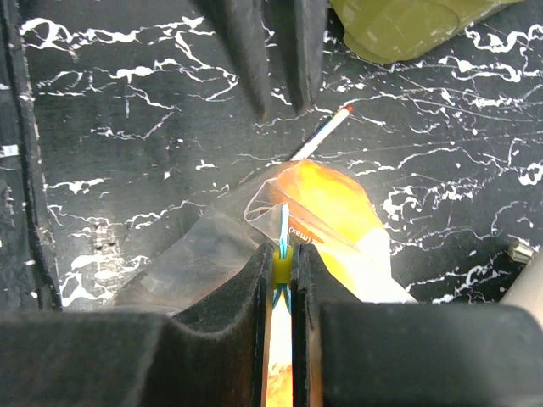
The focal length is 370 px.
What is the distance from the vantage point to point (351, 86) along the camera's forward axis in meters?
0.386

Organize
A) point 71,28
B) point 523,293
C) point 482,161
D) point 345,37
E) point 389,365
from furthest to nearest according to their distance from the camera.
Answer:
point 482,161, point 345,37, point 71,28, point 523,293, point 389,365

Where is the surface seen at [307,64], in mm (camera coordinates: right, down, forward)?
(11, -40, 106)

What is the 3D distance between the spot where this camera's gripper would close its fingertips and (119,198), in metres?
0.230

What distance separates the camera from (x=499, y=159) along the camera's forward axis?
0.417m

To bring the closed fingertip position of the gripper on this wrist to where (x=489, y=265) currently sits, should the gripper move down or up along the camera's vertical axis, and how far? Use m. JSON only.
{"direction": "down", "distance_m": 0.054}

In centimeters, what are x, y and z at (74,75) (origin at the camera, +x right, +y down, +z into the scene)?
(-16.9, -11.0, 33.4)

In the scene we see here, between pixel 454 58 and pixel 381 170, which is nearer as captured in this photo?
pixel 381 170

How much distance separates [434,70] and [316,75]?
0.365m

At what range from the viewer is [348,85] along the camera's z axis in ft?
1.262

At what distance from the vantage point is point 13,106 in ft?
1.065

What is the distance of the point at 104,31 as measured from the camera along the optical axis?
0.342 meters

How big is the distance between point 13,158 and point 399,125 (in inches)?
14.25

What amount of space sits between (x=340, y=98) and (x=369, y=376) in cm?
37.9

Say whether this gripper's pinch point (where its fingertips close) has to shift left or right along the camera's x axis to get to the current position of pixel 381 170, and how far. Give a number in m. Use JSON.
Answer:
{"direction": "right", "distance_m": 0.112}

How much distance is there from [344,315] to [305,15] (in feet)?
0.288

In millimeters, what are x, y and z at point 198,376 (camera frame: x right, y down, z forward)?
(-10, 23, 50)

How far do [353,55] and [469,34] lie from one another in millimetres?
162

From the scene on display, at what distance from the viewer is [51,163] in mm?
325

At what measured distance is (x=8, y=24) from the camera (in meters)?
0.328

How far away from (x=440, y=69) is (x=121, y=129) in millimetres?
348

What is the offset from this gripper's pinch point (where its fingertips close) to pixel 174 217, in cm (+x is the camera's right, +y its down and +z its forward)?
(-9.2, -0.6, 19.1)

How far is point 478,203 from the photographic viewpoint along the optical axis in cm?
40.6

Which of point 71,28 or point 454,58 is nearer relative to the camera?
point 71,28

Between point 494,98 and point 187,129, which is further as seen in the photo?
point 494,98

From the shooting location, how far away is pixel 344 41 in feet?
1.258

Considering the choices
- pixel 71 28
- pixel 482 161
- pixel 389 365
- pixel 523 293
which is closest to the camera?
pixel 389 365
